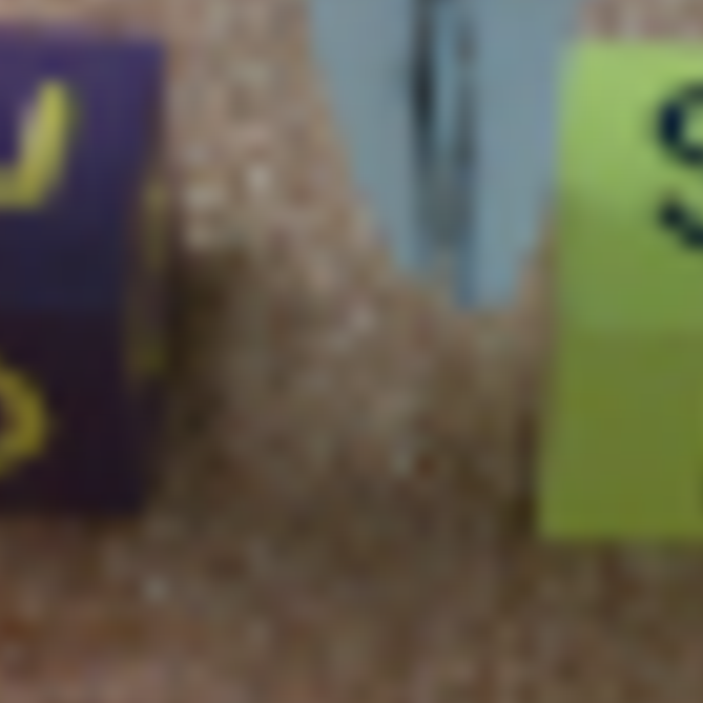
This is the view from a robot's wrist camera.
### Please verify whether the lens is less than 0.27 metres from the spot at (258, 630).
Yes.

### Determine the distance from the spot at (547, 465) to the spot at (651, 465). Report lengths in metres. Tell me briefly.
approx 0.010 metres

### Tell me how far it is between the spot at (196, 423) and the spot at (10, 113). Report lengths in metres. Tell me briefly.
They're about 0.039 metres apart.

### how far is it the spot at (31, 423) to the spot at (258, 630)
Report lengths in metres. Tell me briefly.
Estimated: 0.028 metres.

